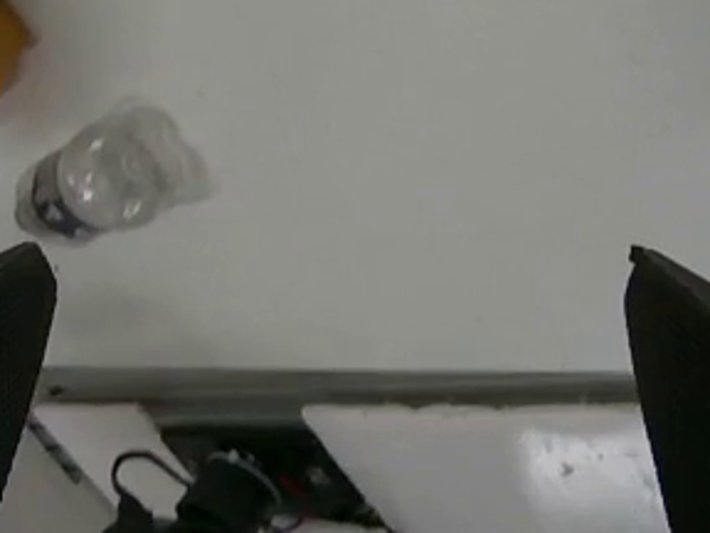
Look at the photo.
how far away is the spot at pixel (329,213) from the camera in this shot
(Unit: cm)
around 52.4 cm
Need the farther of the spot at pixel (331,136) and the spot at pixel (294,475) from the camera.
the spot at pixel (294,475)
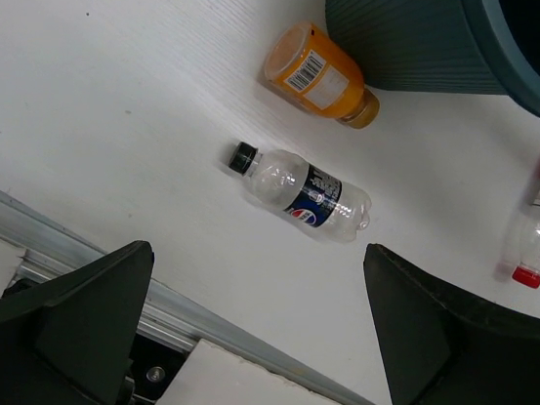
how far away is the spot at pixel (522,25) from the camera in this shot
(Unit: cm)
around 32.1 cm
Need the farther of the spot at pixel (432,12) and the spot at pixel (474,253) from the camera.
the spot at pixel (474,253)
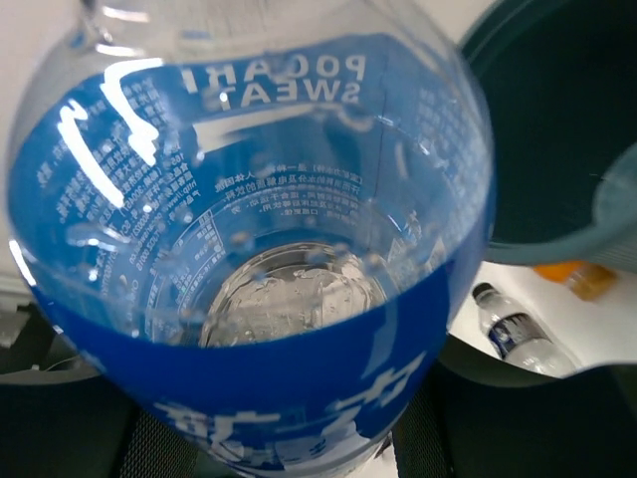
how far away is the spot at pixel (496,16) from the camera in this shot
(Unit: cm)
around 32.3 cm
Need the farther of the spot at pixel (545,263) and the spot at pixel (482,438) from the camera.
the spot at pixel (545,263)
